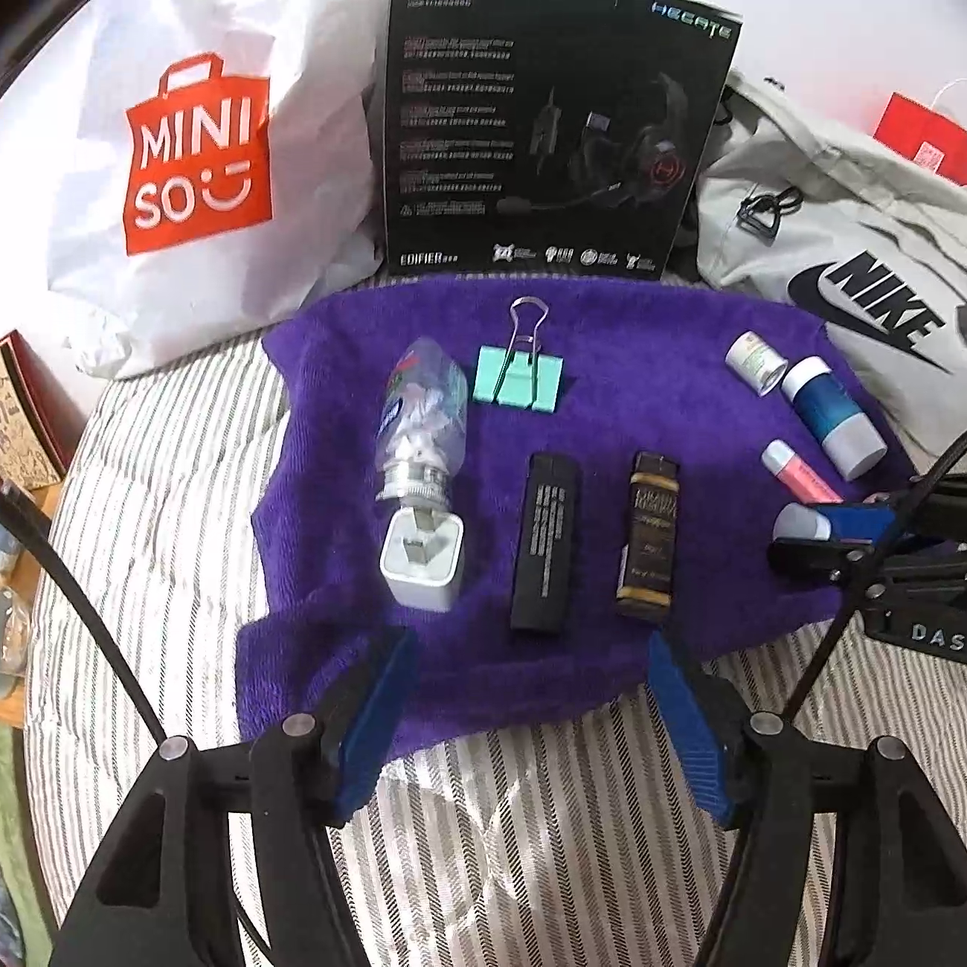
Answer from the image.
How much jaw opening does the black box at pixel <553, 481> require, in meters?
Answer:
Approximately 0.021 m.
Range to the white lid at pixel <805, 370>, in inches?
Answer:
Approximately 9.3 in.
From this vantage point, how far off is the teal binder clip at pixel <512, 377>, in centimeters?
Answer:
Approximately 21.6 cm.
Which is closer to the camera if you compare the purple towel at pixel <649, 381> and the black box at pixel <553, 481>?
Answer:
The black box.
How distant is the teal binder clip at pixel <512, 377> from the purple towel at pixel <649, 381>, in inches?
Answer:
Approximately 3.3 in.
